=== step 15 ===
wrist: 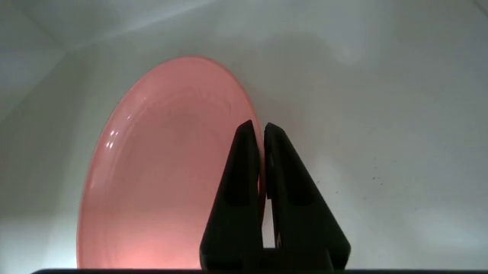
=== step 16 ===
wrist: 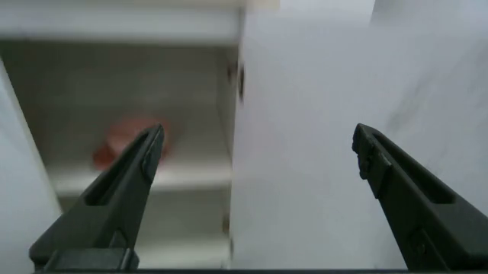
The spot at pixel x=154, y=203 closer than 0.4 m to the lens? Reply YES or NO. NO
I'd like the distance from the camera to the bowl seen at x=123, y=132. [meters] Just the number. 0.581
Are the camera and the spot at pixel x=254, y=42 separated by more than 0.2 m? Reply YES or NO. YES
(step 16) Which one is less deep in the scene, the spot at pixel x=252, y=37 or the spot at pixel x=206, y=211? spot at pixel x=252, y=37
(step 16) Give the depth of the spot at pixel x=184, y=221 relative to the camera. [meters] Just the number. 0.756
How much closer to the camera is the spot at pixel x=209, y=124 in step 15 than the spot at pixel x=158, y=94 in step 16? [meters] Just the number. 0.720
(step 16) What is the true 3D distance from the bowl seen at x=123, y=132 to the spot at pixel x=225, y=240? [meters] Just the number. 0.402
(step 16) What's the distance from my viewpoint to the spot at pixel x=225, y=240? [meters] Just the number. 0.709
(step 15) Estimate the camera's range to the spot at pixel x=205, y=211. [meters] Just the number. 0.153
